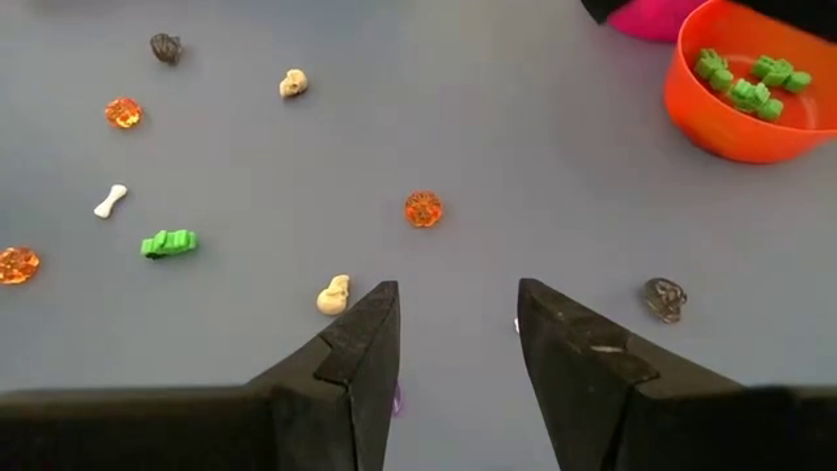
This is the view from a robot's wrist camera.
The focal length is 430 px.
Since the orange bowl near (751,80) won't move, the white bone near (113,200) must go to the right in the image to meet it.
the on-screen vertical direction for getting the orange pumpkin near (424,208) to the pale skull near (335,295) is down
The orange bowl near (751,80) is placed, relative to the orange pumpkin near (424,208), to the right in this shot.
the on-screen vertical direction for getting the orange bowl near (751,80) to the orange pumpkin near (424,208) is down
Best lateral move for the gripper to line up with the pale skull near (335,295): left.
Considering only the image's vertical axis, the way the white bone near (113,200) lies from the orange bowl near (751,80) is down.
